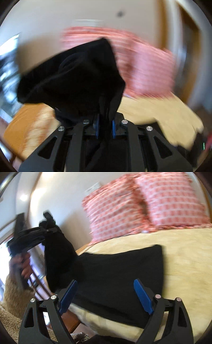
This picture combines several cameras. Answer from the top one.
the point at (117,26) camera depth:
19.3 inches
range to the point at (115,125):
2.9 inches
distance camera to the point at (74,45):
17.8 inches
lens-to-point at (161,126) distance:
11.2 inches
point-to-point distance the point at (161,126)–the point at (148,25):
29.8 inches
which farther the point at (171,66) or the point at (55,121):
the point at (171,66)
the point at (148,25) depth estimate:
19.0 inches
